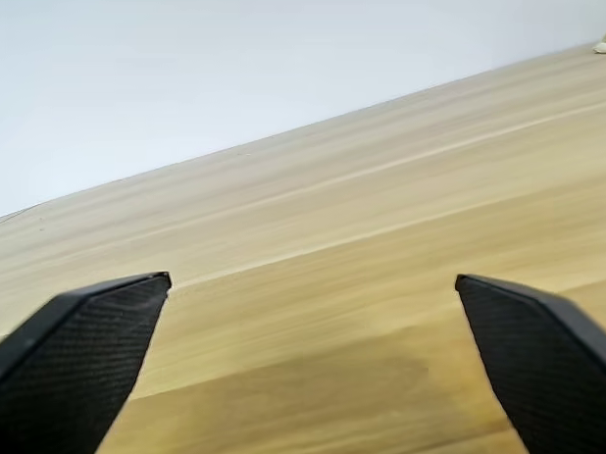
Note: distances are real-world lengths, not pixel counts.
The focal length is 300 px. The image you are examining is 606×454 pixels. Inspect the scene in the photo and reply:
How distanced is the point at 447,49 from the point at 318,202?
1.739ft

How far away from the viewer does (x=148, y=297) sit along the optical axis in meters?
0.086

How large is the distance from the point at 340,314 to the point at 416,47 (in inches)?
24.82

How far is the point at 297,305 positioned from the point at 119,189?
0.533 m

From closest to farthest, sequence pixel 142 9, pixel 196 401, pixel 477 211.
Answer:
pixel 196 401 → pixel 477 211 → pixel 142 9

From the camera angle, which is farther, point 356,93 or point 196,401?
point 356,93

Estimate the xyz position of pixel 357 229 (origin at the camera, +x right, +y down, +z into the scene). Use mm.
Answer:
(39, 2, 213)

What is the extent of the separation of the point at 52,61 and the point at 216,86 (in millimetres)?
286

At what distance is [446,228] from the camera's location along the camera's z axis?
0.614 feet

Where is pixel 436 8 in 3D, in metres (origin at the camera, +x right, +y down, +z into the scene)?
(0.248, -0.403, 0.575)

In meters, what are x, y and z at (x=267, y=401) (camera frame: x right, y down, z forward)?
(-0.014, 0.070, 0.115)

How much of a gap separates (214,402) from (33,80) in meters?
0.712

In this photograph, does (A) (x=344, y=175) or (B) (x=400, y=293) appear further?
(A) (x=344, y=175)

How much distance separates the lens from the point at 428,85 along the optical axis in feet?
2.023

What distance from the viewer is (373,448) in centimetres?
9.3

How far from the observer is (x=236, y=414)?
11.3 cm

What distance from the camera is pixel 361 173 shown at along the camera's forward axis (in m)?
0.314

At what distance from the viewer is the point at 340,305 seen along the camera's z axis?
150 millimetres

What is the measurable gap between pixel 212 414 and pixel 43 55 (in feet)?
2.334

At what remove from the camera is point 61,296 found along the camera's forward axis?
6.3cm

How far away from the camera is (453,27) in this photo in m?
0.590

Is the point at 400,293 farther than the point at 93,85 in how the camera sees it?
No

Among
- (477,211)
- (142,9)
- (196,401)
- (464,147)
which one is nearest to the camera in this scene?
(196,401)
